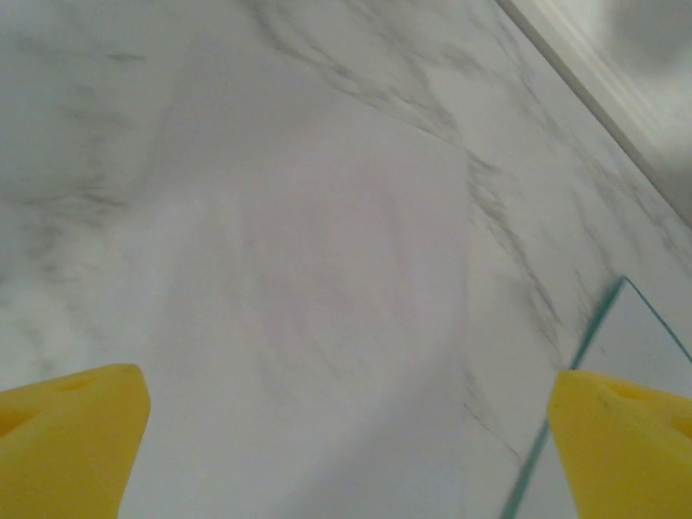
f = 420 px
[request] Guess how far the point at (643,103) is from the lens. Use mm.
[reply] Roughly 428 mm from the viewpoint.
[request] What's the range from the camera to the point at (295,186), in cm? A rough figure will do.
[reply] Somewhere near 25 cm.
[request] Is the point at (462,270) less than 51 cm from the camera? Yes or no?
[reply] yes
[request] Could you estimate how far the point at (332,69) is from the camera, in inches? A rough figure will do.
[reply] The depth is 12 in.
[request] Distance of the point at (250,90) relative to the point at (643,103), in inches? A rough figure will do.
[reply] That's roughly 16 in.
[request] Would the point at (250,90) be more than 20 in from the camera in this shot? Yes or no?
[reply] no
